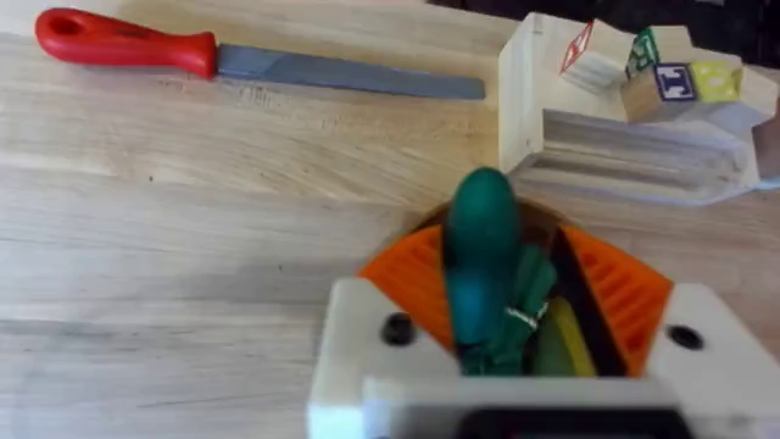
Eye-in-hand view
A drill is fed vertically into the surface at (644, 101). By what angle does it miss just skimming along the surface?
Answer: 4 deg
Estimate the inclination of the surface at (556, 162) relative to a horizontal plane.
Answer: 88 deg
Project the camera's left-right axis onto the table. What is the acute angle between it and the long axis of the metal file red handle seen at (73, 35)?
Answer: 2 deg
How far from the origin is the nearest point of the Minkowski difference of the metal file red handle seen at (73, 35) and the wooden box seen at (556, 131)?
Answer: 21.1 cm
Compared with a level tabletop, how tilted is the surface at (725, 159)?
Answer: 8 deg
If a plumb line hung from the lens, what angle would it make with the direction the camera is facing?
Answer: 19 deg
